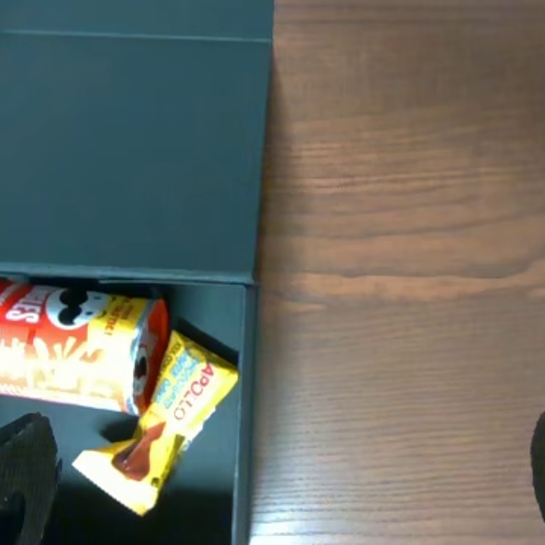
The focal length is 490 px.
If the photo were mistakenly rotated 180 degrees and then flipped top-to-bottom, which side of centre would the lid located at x=87, y=179 be on, left or right? Right
Suppose the picture is rotated 360 degrees. Which side of the gripper would the can located at x=59, y=345 then be on, right or left? Left
Which direction, left or right, in the camera's frame, would you tell someone to slide the gripper so it sits level with the lid located at x=87, y=179 side to side? Left
